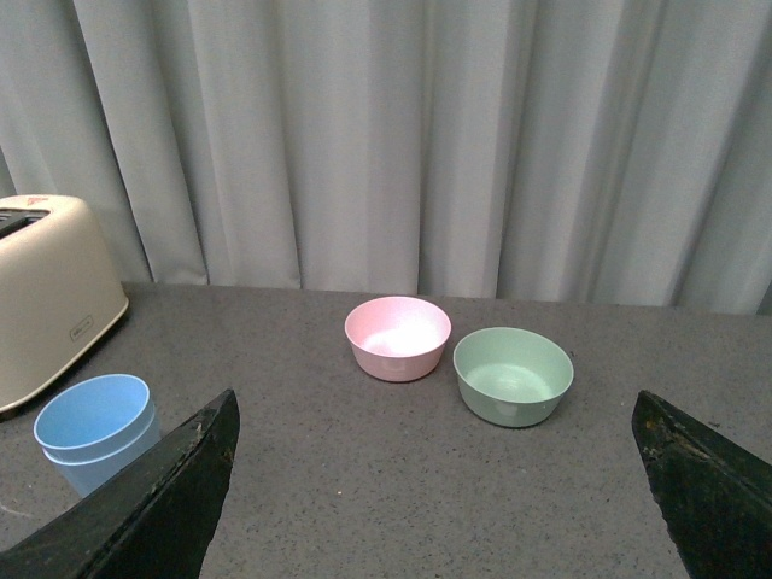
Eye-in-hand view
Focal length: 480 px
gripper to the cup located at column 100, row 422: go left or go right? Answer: Left.
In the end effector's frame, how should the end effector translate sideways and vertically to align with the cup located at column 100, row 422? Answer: Left 24.1 cm; down 21.3 cm.
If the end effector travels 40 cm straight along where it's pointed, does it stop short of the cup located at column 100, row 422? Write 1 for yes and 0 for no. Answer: 0
